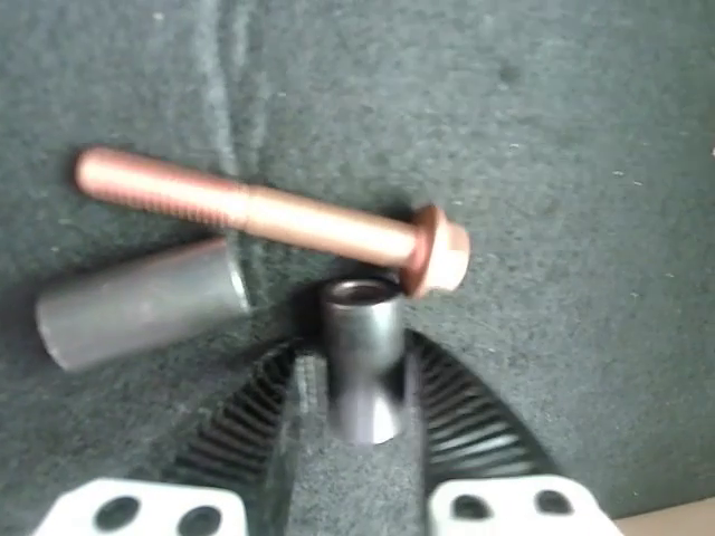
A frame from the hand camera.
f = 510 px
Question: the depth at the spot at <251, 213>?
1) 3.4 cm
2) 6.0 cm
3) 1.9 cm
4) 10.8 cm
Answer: 4

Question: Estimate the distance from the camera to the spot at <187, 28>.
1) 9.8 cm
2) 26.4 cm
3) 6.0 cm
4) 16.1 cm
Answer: 1

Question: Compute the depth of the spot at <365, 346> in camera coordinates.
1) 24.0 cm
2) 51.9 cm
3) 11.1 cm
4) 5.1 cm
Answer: 3

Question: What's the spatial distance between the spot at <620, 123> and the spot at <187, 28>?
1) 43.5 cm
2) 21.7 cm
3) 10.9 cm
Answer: 3

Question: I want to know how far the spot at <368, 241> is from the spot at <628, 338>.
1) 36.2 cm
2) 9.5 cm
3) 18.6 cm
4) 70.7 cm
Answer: 2

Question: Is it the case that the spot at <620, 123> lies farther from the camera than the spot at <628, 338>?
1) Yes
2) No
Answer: 2

